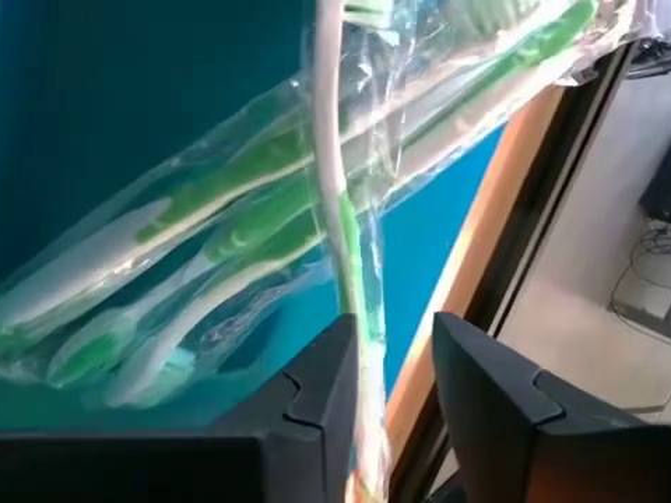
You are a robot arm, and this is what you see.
[request] What's the z-distance of the teal bin at (112,112) from the camera in centimeters? Format: JSON
[reply] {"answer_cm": 11.6}
[request] how far is it the spot at (396,28) to the teal bin at (112,112)
Give it in centimeters. Format: JSON
[reply] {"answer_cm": 7.3}
[request] Check if the spot at (97,296) is closer to camera than the spot at (396,28). Format: JSON
[reply] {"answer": false}
[request] What's the distance to the spot at (330,27) from the camera position in centimeters? Format: JSON
[reply] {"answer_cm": 8.8}
